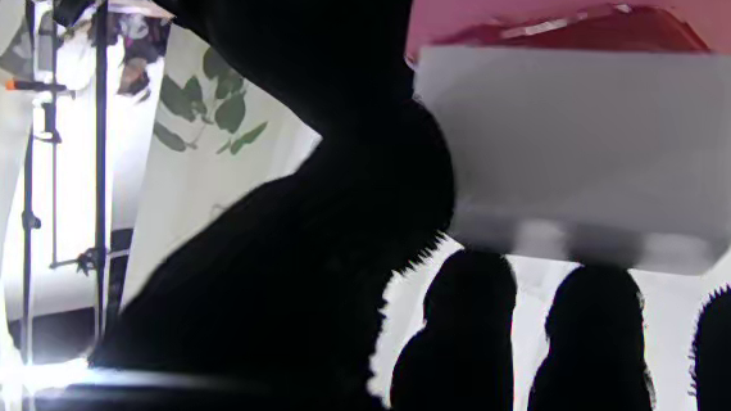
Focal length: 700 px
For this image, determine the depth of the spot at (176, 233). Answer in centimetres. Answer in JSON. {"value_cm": 120}
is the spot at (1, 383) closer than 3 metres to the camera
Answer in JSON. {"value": true}
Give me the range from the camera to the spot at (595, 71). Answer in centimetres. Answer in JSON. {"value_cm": 10}
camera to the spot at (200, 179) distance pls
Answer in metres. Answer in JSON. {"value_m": 1.17}
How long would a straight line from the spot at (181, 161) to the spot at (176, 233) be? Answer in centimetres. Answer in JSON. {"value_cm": 12}
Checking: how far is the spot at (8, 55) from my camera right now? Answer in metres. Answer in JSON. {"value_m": 1.40}
